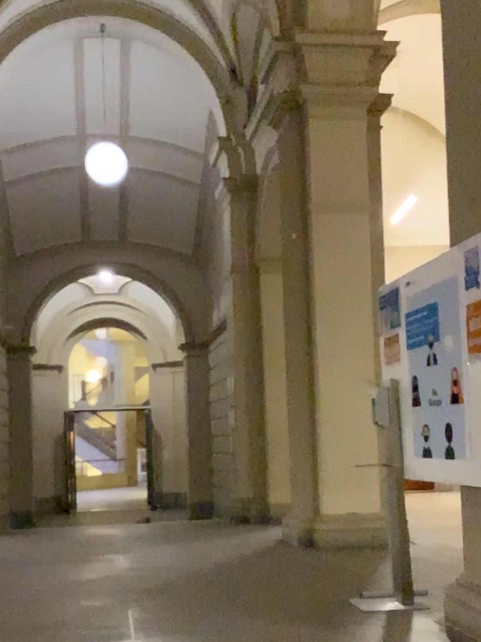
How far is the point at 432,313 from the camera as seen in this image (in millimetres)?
4886

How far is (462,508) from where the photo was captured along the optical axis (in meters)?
4.40

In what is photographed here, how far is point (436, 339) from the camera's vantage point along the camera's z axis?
4.82 m

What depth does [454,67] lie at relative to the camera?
15.8 ft

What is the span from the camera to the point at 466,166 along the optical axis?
15.2ft

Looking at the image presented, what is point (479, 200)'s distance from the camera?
14.7ft
